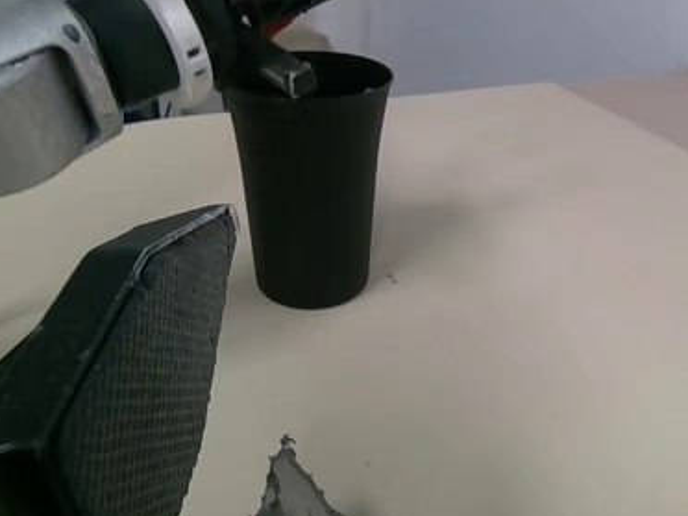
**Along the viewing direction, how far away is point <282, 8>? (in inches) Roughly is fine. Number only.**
12

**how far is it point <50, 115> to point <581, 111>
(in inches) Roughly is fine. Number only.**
20

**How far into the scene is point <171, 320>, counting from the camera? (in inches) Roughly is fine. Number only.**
3

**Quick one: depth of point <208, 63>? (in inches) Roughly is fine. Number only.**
11

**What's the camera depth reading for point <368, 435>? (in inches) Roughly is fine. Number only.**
11

